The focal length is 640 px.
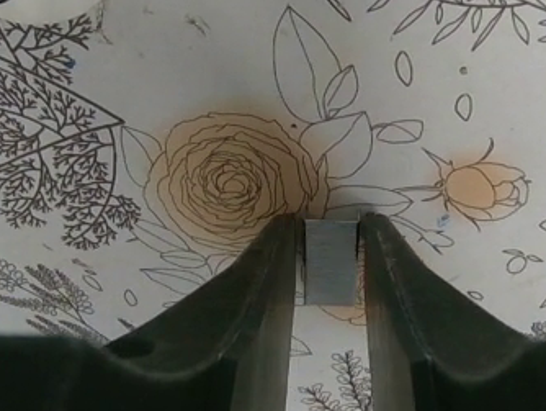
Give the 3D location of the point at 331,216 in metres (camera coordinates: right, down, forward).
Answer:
(0.014, 0.003, 0.151)

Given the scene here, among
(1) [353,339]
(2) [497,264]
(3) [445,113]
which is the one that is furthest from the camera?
(1) [353,339]

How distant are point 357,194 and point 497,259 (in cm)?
3.9

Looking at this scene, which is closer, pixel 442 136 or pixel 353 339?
pixel 442 136

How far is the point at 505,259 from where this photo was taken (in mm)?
152

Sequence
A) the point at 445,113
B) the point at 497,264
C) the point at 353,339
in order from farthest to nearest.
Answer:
the point at 353,339, the point at 497,264, the point at 445,113

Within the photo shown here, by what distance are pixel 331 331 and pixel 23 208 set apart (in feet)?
0.27

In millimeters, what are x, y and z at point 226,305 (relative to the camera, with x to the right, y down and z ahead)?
(-6, 14, 93)

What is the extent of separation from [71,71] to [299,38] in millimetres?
49

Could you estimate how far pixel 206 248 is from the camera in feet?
0.53

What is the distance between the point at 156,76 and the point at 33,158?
38 millimetres

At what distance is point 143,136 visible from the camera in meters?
0.14

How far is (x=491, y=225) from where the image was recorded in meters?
0.15

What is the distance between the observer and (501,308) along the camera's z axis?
0.529ft

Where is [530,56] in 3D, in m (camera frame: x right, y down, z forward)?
(0.051, -0.030, 0.122)

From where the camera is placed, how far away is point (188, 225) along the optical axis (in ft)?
0.52

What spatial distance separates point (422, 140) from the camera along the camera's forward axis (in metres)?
0.14

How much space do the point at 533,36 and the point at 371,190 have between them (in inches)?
1.91

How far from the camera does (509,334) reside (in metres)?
0.08

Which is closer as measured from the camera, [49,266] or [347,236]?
[347,236]

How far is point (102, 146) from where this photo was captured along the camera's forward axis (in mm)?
147

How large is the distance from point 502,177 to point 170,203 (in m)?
0.08

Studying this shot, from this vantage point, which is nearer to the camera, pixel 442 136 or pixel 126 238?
pixel 442 136
